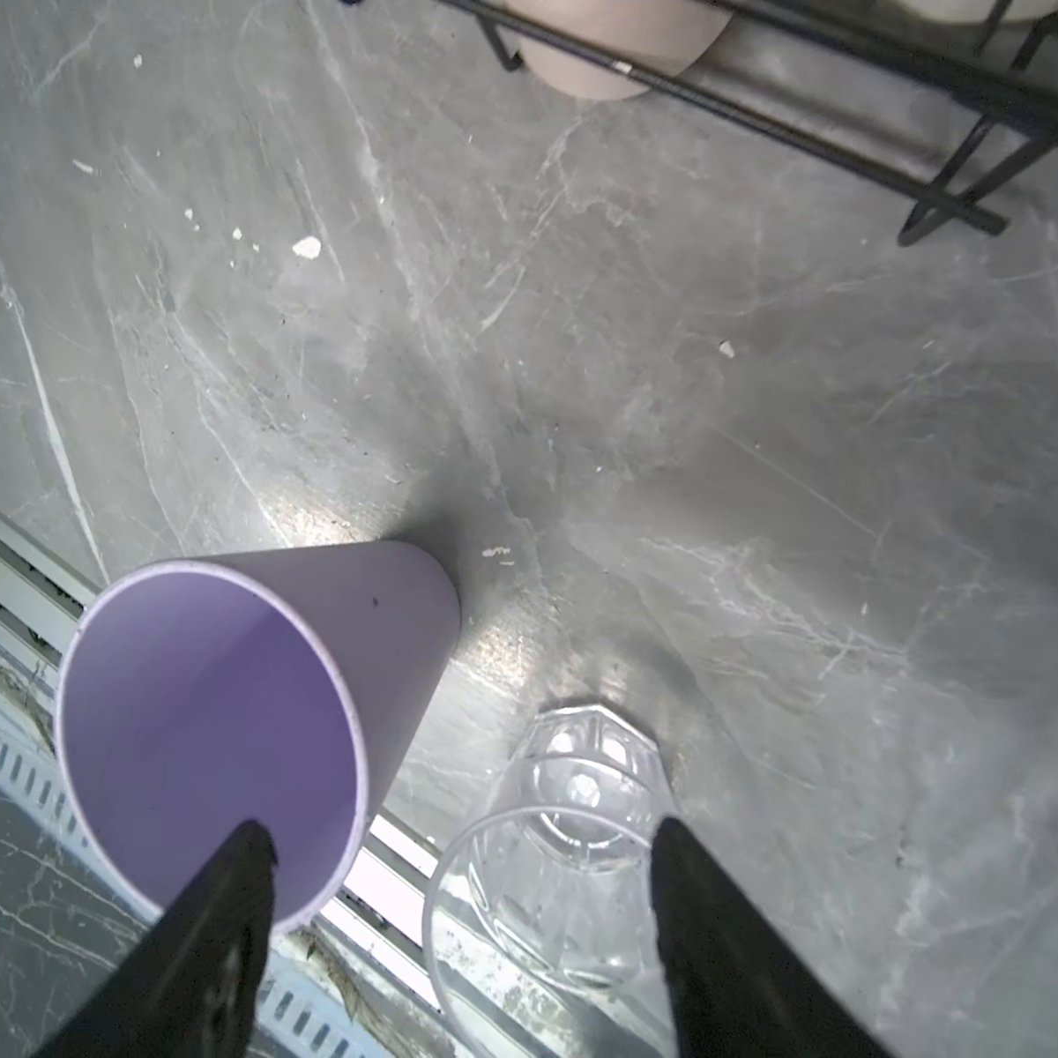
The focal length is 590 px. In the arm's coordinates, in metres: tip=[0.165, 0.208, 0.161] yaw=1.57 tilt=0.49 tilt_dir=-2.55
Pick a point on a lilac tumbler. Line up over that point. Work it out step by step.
Lilac tumbler: at (312, 622)
Going straight down, the gripper lands at: (552, 625)
Offset right in the picture ≈ -0.040 m
Offset up in the picture ≈ 0.025 m
Picture right, in the arm's axes = (cos(yaw), sin(yaw)) = (cos(1.57), sin(1.57)) = (0.001, 1.000)
Picture up, in the arm's axes = (-sin(yaw), cos(yaw)) = (-1.000, 0.001)
Move = offset right × picture right + offset up × picture up = -0.040 × (0.001, 1.000) + 0.025 × (-1.000, 0.001) = (-0.025, -0.040) m
Target = tip + move = (0.165, 0.208) + (-0.025, -0.040) = (0.140, 0.168) m
Distance to move = √((-0.025)² + (-0.040)²) = 0.047 m
Lined up to begin with (within 0.02 m)? 0.047 ≥ 0.02, so no
